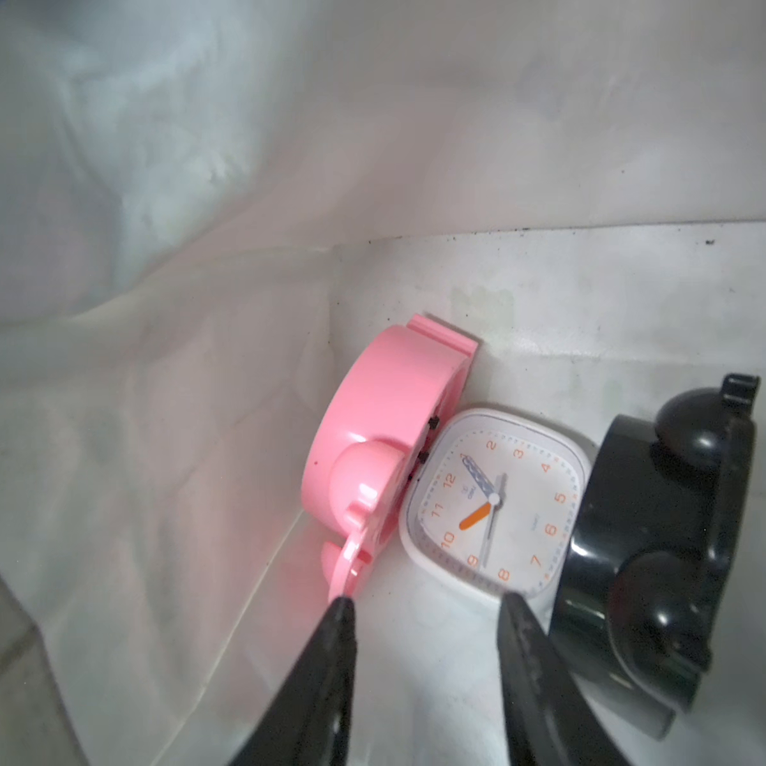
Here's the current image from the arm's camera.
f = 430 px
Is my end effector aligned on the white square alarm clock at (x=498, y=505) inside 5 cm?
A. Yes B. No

B

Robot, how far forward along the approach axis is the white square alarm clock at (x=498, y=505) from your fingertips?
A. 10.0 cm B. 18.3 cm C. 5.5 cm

A

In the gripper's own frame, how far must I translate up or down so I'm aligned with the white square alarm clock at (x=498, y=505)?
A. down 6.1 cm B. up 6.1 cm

A

